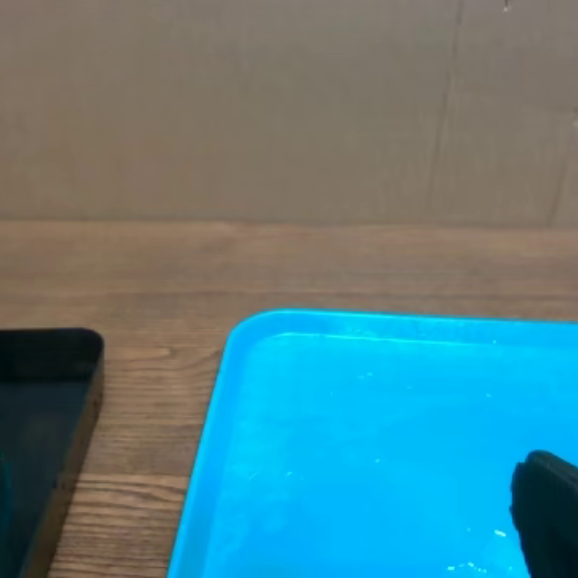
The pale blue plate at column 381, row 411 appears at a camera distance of 33.9 centimeters.
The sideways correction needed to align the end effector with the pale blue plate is 7.6 centimeters right.
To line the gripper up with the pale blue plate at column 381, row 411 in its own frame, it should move 7.6 centimeters right and 14.8 centimeters down.
